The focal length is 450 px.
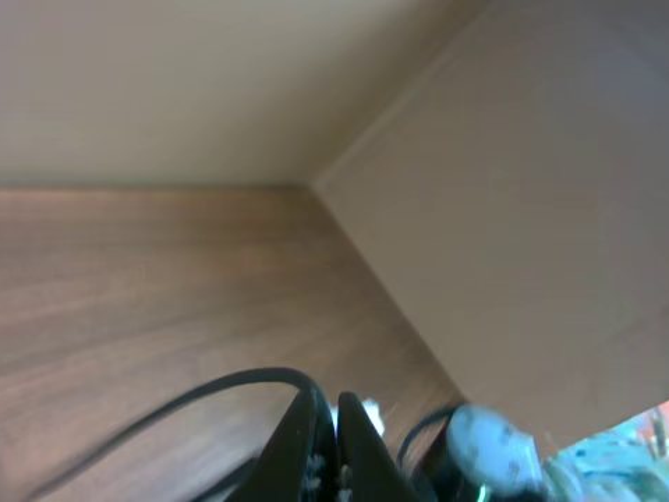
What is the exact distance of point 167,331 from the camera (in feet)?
1.88

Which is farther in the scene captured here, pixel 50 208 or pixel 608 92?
pixel 608 92

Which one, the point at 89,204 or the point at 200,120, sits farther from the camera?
the point at 200,120

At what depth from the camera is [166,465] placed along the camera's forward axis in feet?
1.54

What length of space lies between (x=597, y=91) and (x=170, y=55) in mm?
717

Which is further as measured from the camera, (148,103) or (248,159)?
(248,159)

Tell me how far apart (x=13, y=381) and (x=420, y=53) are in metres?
0.85

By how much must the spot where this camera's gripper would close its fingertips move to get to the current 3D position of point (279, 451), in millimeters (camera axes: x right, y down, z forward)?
(-6, -5, -29)

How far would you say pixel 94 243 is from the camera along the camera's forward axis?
22.75 inches

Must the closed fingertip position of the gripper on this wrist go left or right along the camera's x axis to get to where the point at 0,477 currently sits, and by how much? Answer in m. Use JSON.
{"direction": "left", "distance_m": 0.276}

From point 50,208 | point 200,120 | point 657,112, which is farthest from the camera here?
point 657,112

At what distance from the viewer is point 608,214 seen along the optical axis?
2.676 ft

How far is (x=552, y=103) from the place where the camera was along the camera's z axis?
2.755 ft

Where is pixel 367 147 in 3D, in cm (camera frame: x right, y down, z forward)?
(7.4, -23.7, 103.3)

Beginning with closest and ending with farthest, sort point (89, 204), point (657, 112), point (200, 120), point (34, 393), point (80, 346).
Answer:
1. point (34, 393)
2. point (80, 346)
3. point (89, 204)
4. point (200, 120)
5. point (657, 112)

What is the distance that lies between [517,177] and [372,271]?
37.5 cm

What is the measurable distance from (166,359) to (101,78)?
338 mm

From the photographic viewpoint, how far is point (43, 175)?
57.6 cm

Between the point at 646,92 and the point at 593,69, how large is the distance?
3.77 inches

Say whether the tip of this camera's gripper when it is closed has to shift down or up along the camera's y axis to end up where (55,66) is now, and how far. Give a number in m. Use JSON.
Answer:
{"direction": "up", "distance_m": 0.228}

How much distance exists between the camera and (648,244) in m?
0.79

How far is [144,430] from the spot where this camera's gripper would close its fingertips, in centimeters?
45.7

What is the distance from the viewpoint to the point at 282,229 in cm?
90.8

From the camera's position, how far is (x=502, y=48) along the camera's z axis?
873 mm

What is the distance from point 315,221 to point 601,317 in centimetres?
60.3

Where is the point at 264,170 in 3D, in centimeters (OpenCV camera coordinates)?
(-14.3, -16.3, 91.9)

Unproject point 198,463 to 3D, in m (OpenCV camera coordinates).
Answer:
(-0.150, 0.234, 0.493)
